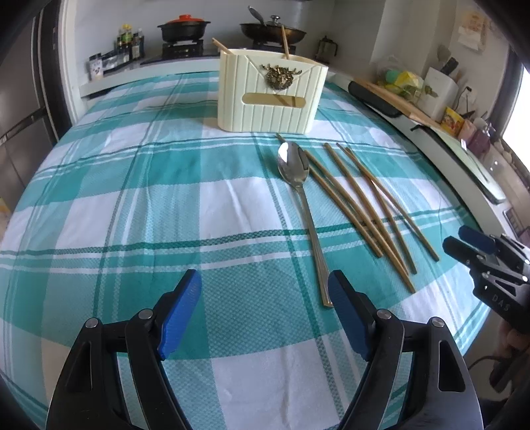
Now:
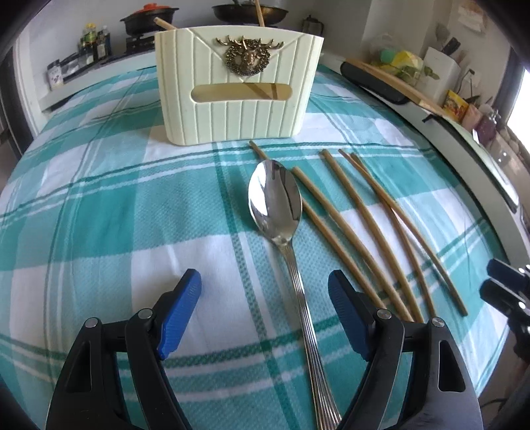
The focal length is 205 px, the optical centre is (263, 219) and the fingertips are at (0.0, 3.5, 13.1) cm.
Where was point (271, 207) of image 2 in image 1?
[291, 165]
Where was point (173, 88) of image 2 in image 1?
[231, 93]
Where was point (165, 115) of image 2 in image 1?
[219, 110]
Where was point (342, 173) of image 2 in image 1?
[337, 157]
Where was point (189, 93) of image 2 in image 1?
[241, 97]
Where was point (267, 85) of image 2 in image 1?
[289, 97]
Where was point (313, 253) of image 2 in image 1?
[316, 193]
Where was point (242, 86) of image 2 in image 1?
[273, 97]
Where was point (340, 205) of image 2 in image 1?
[334, 173]
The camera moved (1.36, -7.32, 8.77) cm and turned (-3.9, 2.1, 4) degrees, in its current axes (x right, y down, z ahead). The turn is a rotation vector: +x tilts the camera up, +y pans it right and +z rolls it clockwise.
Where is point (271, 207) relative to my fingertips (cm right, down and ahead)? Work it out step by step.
In image 1: (291, 165)
Lens distortion: small
Corrected for the turn = (291, 165) rotated by (3.9, -2.1, -4) degrees = (280, 148)
Disparity in y = 148 − 207 = -59 px
Pixels from centre = 148 − 219 = -71 px
Depth = (focal length × move down − pixels from centre × move ahead) ÷ disparity = (205 × (-7.32) − (-71) × 8.77) ÷ (-59) = (-1500.6 − (-622.67)) ÷ (-59) = -877.93 ÷ (-59) = 14.9 cm
Right of the camera = (x − centre x) × depth ÷ focal length = (271 − 263) × 14.9 ÷ 205 = 0.6 cm
Down from the camera = (y − centre y) × depth ÷ focal length = (207 − 219) × 14.9 ÷ 205 = -0.9 cm
Offset = (right, down, depth) − fingertips = (0.6, -0.9, 14.9) − (0.0, 3.5, 13.1) = (0.6, -4.4, 1.8) cm
Is that point where the fingertips would close? no
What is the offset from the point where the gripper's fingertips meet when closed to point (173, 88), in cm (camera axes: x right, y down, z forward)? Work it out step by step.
In image 1: (231, 93)
Lens distortion: too large to triangulate
Depth ≈ 14.3 cm
Right of the camera ≈ -8.0 cm
Down from the camera ≈ -11.7 cm
Offset = (right, down, depth) − fingertips = (-8.0, -11.7, 14.3) − (0.0, 3.5, 13.1) = (-8.0, -15.2, 1.2) cm
Is that point where the fingertips would close? no
